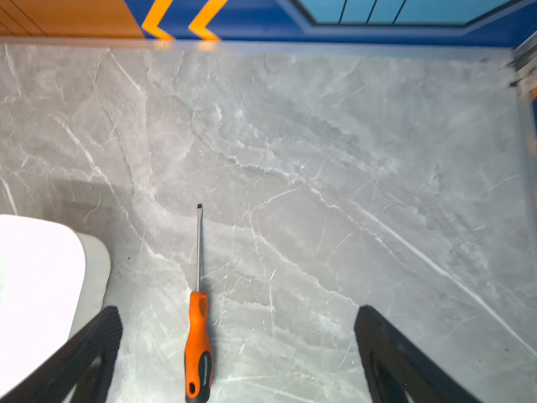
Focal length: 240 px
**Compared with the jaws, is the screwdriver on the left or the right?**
The screwdriver is positioned to the gripper's left.

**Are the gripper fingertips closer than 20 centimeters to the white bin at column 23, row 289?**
No.

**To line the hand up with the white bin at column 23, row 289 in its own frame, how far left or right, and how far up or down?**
The gripper should go 28.7 centimeters to the left and 17.6 centimeters down.

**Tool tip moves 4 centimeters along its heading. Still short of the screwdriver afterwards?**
Yes.

